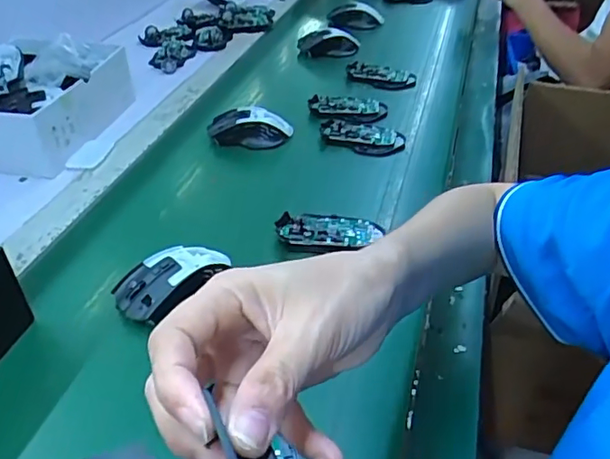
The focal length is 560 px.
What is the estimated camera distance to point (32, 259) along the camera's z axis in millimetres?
591

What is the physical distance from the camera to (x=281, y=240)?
59.2cm

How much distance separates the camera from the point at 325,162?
2.460 ft

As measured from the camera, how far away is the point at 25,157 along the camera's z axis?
71.0 cm

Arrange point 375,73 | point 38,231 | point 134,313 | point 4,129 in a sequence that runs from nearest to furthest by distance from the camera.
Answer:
point 134,313 < point 38,231 < point 4,129 < point 375,73

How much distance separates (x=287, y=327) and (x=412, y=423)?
26.3 centimetres

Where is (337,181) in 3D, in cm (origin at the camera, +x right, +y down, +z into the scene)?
(4.2, -6.4, 74.9)

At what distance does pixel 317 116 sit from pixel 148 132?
0.24m

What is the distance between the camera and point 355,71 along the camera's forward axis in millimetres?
916

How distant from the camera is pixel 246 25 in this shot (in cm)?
111.4

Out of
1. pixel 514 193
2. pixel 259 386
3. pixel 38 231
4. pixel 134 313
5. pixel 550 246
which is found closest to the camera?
pixel 259 386

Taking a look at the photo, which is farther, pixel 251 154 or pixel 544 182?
pixel 251 154

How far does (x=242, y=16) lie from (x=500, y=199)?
87.6cm

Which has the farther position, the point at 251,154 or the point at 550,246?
the point at 251,154

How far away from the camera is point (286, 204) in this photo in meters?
0.77

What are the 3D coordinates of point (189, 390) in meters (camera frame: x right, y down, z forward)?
(-0.039, 0.054, 0.188)

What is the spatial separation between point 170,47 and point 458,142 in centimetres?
55.6

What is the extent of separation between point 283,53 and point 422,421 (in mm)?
791

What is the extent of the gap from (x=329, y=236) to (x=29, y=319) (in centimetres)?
29.7

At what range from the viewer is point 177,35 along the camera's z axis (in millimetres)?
1064

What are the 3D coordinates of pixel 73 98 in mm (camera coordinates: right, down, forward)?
(-303, -171, 739)

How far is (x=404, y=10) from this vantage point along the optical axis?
1.16m

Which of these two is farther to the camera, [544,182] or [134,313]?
[134,313]
